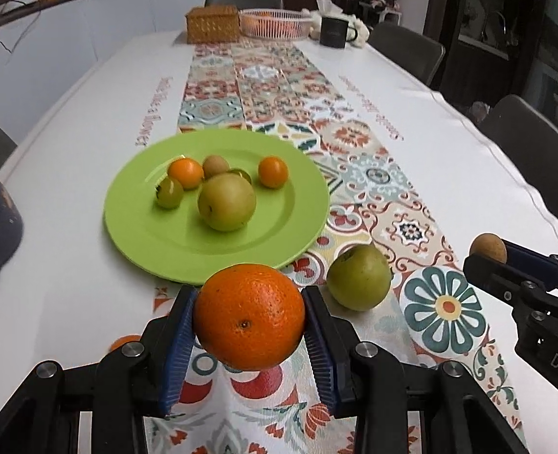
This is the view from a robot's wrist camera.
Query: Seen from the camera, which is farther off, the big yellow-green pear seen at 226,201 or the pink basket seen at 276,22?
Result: I'd go with the pink basket.
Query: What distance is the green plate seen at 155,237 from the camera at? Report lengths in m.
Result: About 0.249 m.
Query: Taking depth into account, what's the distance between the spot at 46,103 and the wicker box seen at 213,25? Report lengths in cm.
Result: My estimate is 92.6 cm.
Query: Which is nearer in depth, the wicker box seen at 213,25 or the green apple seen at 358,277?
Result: The green apple is in front.
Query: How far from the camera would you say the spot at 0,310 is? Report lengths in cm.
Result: Its depth is about 18.1 cm.
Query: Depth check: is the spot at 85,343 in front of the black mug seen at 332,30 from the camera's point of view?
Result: yep
